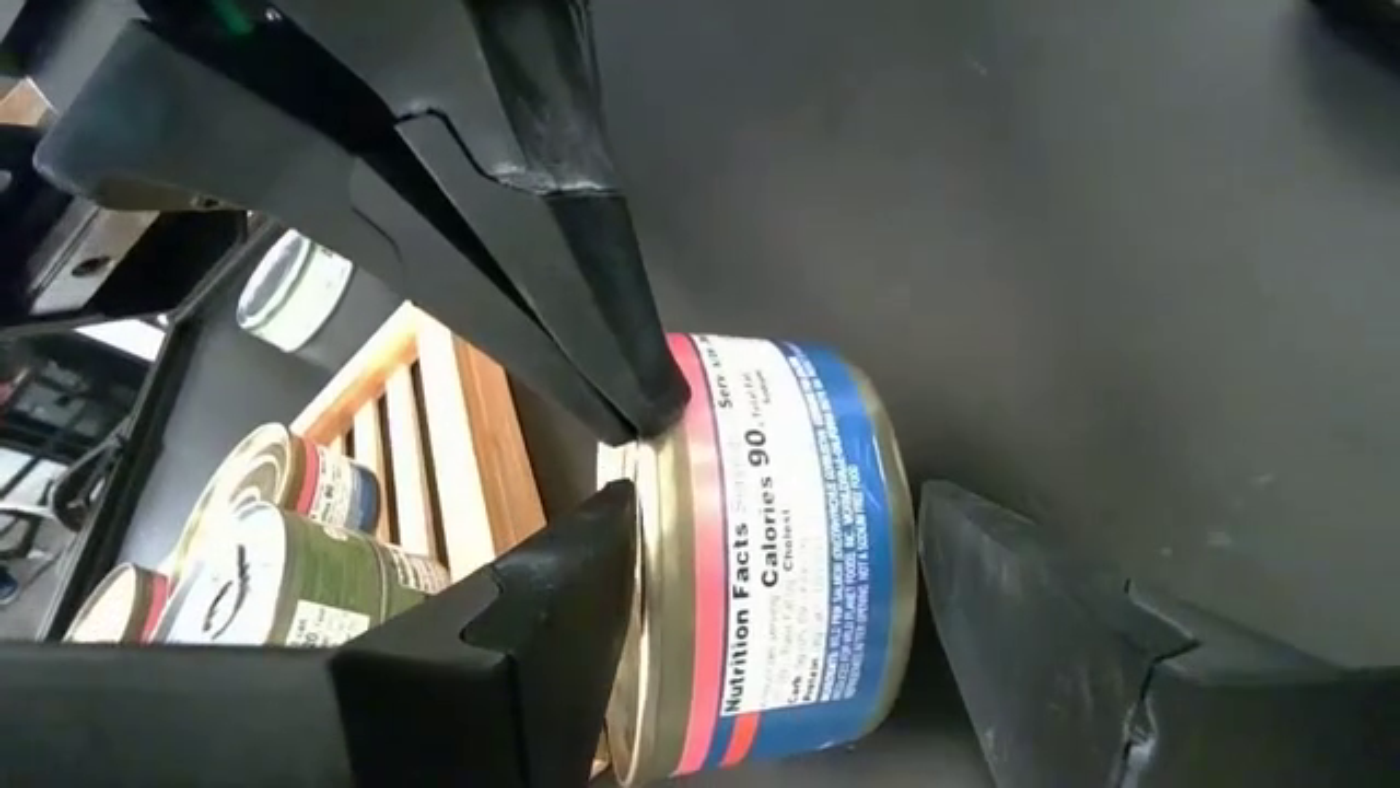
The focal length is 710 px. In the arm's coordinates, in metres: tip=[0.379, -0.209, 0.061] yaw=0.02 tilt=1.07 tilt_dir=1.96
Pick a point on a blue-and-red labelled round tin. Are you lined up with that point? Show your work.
Blue-and-red labelled round tin: at (790, 557)
Going straight down, the gripper lands at: (772, 524)
Error right in the image ≈ 0.004 m
Error up in the image ≈ -0.008 m
Image right, in the arm's axes = (cos(yaw), sin(yaw)) = (cos(0.02), sin(0.02)) = (1.000, 0.020)
Image up, in the arm's axes = (-sin(yaw), cos(yaw)) = (-0.020, 1.000)
Move = error right × image right + error up × image up = 0.004 × (1.000, 0.020) + (-0.008) × (-0.020, 1.000) = (0.004, -0.008) m
Goal = tip + move = (0.379, -0.209) + (0.004, -0.008) = (0.383, -0.217) m
Length of the move = √(0.004² + (-0.008)²) = 0.009 m
Lined up (within 0.02 m)? 0.009 < 0.02, so yes
